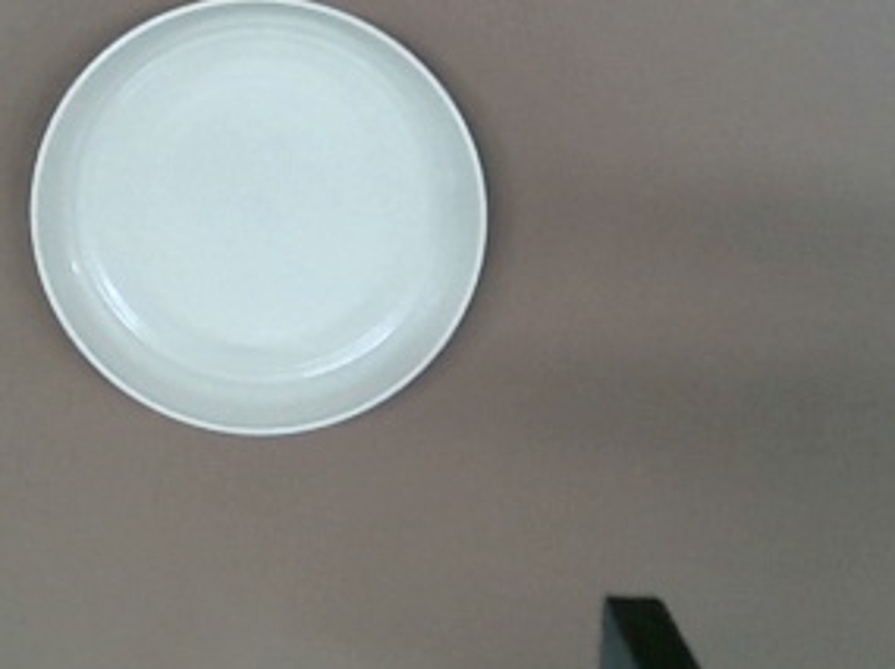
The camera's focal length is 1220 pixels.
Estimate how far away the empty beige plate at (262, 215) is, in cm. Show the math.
True size ≈ 20.0 cm
Edge pixels: (29, 216), (488, 216)
Size in pixels = 488 - 29 = 459 px
Depth = focal length × true size / size in pixels = 1220 × 20.0 / 459 = 53.2 cm
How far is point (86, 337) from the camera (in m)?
0.547
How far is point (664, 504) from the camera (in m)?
0.582
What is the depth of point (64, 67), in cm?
53.7
